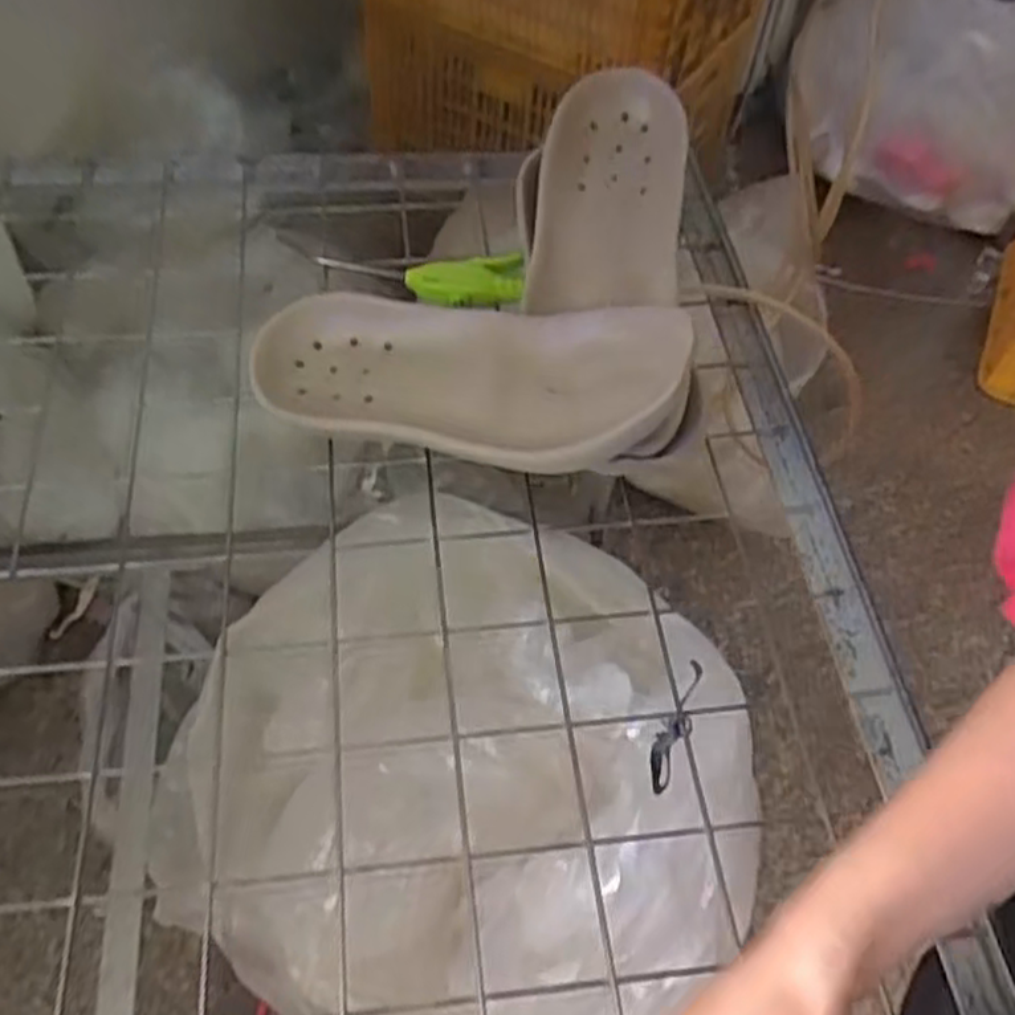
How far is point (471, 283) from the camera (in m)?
0.740
